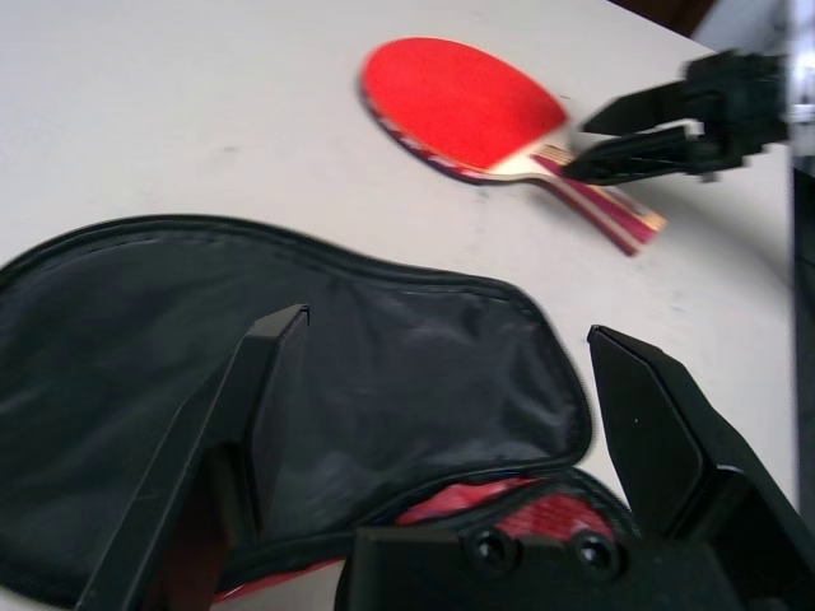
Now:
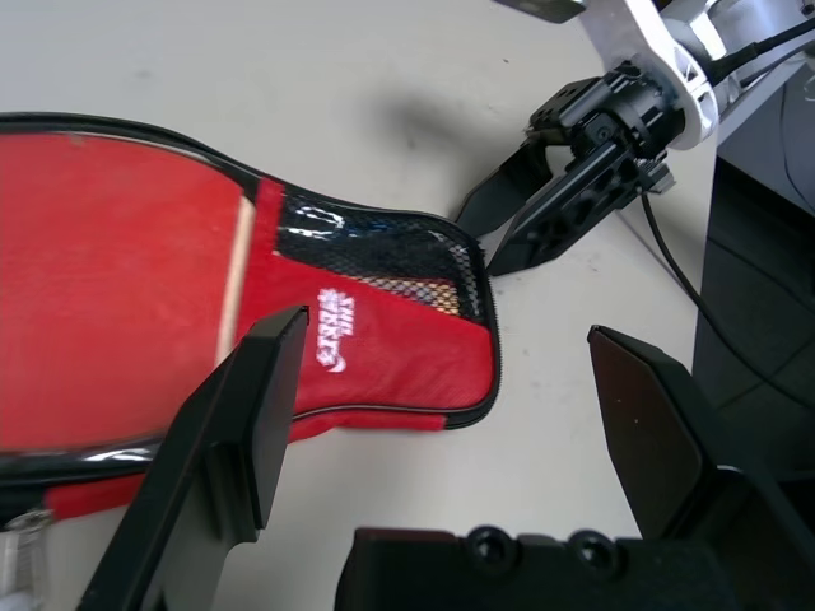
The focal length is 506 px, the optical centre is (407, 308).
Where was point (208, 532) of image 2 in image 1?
on the gripper
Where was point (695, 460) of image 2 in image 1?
on the gripper
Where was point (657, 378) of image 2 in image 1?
on the gripper
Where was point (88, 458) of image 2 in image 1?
hidden
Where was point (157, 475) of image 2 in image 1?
on the gripper
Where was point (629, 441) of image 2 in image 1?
on the gripper
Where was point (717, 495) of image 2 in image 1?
on the gripper
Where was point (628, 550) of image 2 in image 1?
on the gripper
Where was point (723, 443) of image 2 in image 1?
on the gripper
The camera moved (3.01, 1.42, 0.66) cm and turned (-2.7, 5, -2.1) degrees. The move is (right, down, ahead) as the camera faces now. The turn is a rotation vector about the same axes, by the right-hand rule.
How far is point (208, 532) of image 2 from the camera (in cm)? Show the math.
In image 1: it moves with the camera, so can't triangulate
Depth by eye ≈ 7.8 cm
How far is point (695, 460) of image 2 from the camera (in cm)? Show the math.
In image 1: it moves with the camera, so can't triangulate
Depth by eye ≈ 8.1 cm
